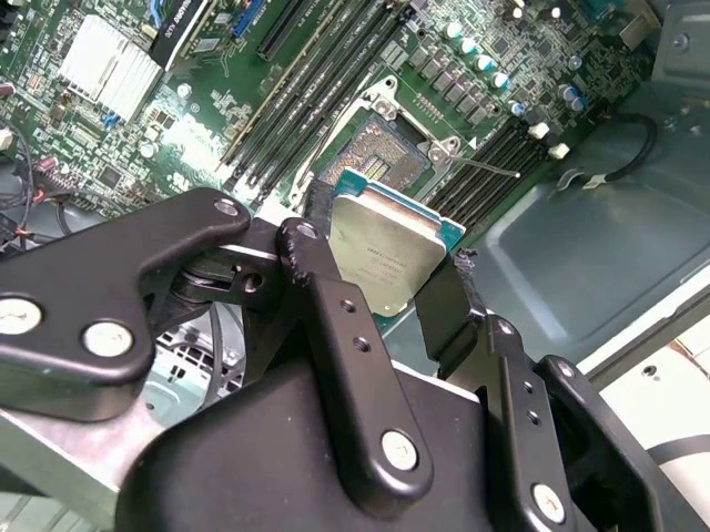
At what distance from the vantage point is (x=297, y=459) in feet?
0.199

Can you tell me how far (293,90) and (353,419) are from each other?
0.789 feet

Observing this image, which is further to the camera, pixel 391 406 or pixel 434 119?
pixel 434 119

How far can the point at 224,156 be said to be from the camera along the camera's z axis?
0.281 meters

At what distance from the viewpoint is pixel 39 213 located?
0.956 feet

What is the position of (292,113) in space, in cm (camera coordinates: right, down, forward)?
(-3.8, -9.2, 27.0)

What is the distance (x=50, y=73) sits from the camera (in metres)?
0.256

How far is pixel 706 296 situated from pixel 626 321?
0.093 feet

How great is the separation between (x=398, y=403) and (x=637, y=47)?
28.5 centimetres

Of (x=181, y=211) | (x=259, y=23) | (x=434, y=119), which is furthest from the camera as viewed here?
(x=434, y=119)

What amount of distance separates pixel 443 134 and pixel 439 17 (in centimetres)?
6.7

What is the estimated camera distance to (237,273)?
0.344 ft

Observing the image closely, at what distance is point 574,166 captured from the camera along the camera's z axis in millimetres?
278

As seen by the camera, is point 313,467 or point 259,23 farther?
point 259,23

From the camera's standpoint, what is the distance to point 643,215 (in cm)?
21.3

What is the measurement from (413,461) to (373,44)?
0.248 metres

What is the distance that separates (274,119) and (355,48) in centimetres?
6.4

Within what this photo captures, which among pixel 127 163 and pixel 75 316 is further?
pixel 127 163

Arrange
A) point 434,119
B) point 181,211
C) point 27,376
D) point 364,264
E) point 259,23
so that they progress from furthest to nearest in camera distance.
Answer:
point 434,119
point 259,23
point 364,264
point 181,211
point 27,376

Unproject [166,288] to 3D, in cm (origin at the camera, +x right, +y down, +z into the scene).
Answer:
(-3.8, 0.5, 9.0)

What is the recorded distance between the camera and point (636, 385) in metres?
0.368

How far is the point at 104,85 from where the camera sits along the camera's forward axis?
0.253 meters

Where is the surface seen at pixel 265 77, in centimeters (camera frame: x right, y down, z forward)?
(-5.2, -11.2, 26.2)
